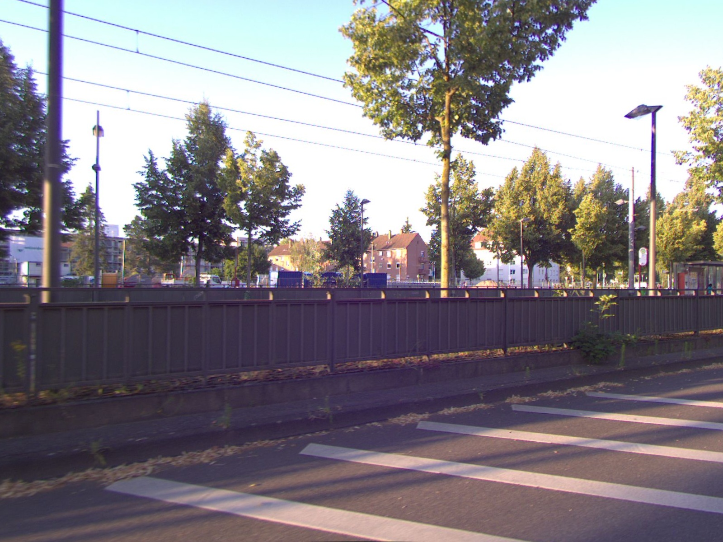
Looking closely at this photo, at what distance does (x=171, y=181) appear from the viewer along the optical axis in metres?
26.1

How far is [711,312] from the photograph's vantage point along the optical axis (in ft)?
32.5

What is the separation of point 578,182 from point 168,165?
3986 centimetres

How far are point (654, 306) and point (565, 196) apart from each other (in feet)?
111

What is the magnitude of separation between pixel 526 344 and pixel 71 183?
92.4 feet

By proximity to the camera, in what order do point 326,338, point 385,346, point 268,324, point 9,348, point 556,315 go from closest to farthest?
point 9,348
point 268,324
point 326,338
point 385,346
point 556,315

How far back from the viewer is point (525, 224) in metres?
38.6

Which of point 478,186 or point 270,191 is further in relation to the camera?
point 478,186

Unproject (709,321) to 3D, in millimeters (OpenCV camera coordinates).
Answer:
(7741, 1076, 9835)

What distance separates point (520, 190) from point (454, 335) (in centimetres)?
3741

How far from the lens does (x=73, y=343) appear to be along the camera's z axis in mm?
4014

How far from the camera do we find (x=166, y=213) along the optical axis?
25425mm

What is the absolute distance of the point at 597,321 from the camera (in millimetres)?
7797

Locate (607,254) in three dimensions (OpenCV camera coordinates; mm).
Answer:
(24361, -1517, 43885)

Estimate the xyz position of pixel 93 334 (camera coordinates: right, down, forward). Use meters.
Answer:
(-2.41, 0.54, 4.02)

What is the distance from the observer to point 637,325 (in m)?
8.45

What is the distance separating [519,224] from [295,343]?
38.3m

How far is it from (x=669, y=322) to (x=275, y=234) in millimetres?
12313

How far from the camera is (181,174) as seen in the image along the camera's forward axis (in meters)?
27.0

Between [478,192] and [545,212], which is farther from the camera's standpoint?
[545,212]

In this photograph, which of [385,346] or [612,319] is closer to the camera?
[385,346]

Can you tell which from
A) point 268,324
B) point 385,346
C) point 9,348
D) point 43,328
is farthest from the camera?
point 385,346

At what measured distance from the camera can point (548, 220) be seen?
3916 centimetres
